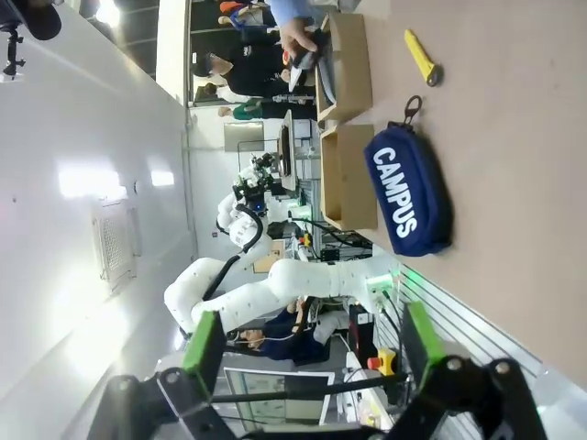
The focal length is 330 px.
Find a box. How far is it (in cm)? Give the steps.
Position in the image: (349, 202)
Edge pixels: (347, 125), (349, 229)
Span in the image = sqrt((349 - 347)**2 + (229 - 125)**2) = 104 px
Physical span ~ 23.4 cm
Distance from the camera = focal length * physical span / span in the image = 330 * 23.4 / 104 = 74.2 cm
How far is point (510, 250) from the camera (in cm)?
30.9
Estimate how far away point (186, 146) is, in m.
5.912
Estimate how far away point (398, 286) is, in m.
0.942
